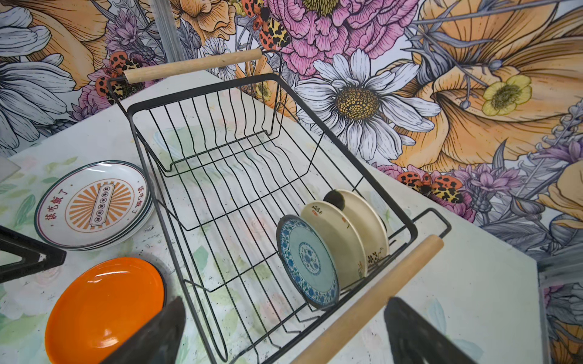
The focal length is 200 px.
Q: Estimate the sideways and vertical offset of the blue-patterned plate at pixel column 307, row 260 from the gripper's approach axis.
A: 4.0 cm right, then 16.3 cm down
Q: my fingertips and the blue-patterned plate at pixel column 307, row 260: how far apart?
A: about 25.9 cm
